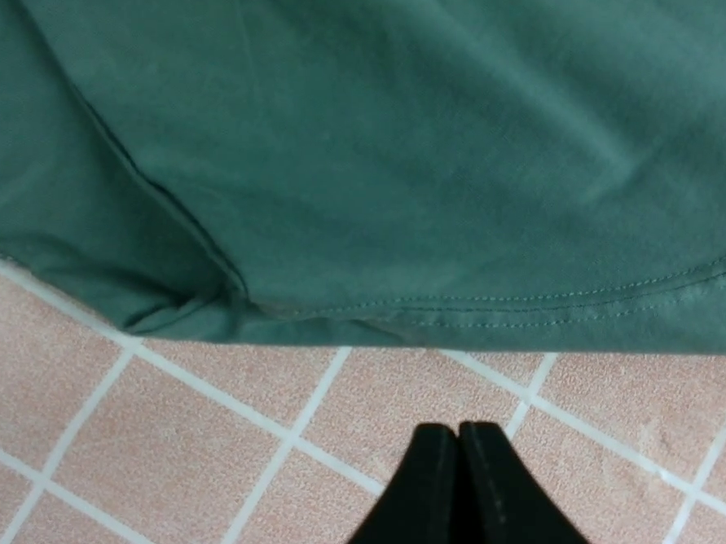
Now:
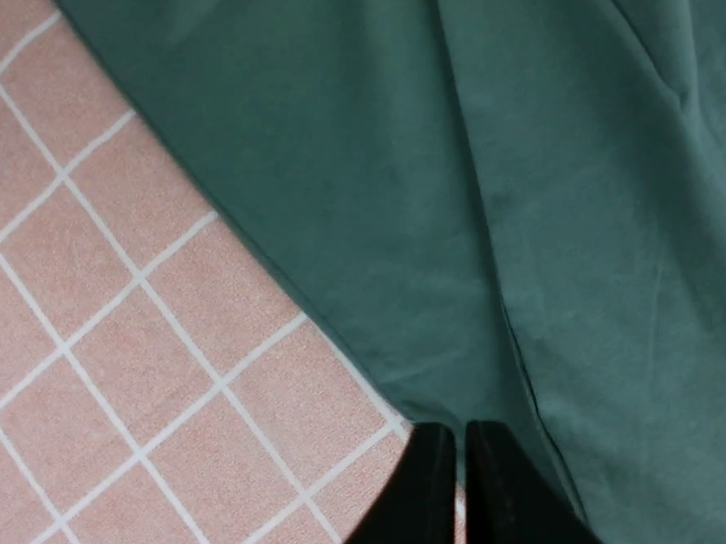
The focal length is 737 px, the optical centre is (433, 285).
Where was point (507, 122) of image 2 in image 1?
out of view
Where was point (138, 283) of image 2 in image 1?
out of view
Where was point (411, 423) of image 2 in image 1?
[12, 260]
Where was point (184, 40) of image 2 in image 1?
out of view
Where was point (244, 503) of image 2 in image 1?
out of view
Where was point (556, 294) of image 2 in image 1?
[130, 54]
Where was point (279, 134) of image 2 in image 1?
out of view
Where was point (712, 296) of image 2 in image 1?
[295, 0]
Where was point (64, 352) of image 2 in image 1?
out of view
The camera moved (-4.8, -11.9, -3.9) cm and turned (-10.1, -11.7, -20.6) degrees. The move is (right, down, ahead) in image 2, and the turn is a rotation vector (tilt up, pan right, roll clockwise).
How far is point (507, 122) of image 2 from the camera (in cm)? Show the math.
Match in image 1: out of view, so can't triangulate
Estimated depth ≈ 24.2 cm
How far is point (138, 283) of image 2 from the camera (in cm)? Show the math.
Match in image 1: out of view, so can't triangulate
Estimated depth ≈ 26.2 cm
